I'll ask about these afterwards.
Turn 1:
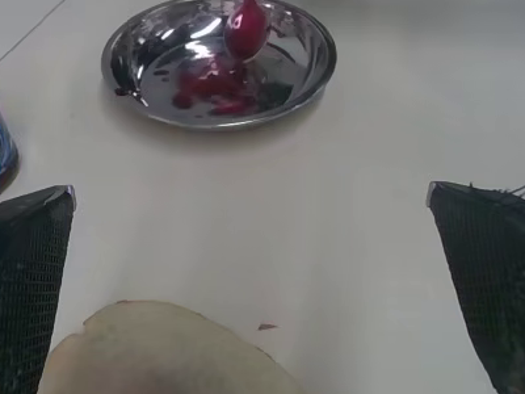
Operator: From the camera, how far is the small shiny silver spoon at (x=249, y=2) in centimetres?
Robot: 30.3
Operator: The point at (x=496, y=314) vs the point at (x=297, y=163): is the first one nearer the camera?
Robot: Yep.
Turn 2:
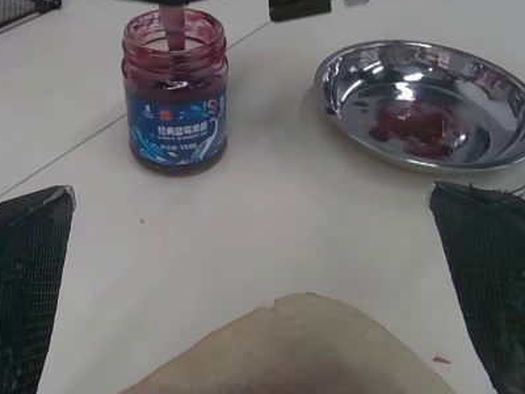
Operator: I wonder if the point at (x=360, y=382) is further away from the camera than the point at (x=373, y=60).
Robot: Nope.
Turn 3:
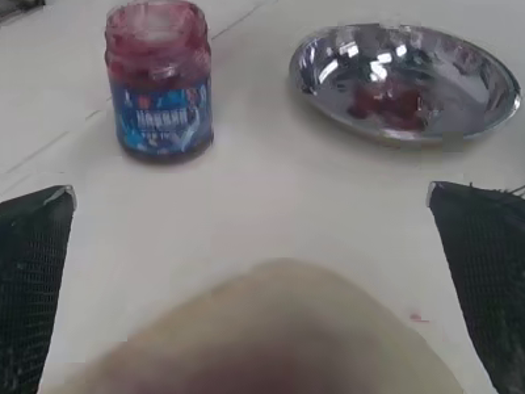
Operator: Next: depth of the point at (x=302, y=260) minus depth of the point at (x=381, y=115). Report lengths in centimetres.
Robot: -8.6
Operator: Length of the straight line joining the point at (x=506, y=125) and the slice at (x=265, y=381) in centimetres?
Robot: 23.7
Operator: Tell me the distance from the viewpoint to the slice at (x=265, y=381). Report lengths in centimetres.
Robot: 19.2
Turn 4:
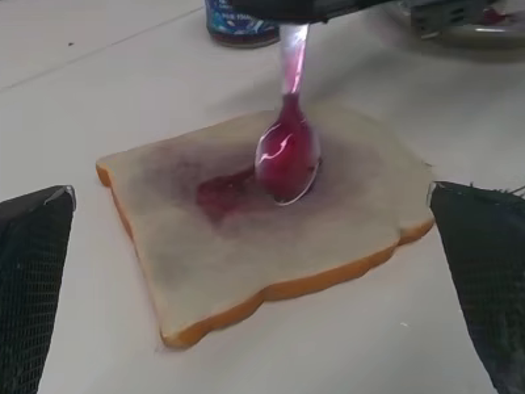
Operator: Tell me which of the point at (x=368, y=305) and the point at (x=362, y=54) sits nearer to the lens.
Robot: point at (x=368, y=305)
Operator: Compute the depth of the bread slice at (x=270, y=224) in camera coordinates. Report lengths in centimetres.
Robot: 21.0
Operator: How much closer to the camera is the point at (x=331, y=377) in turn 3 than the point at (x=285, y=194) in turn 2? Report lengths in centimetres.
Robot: 9.4
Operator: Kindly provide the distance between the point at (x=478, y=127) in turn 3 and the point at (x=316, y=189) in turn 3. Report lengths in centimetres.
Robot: 10.2
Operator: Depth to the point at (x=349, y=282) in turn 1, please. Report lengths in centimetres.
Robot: 22.7
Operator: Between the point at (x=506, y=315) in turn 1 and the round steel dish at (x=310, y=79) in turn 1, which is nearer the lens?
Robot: point at (x=506, y=315) in turn 1
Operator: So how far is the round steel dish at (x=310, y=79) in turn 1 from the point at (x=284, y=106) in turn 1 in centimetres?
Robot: 3.4
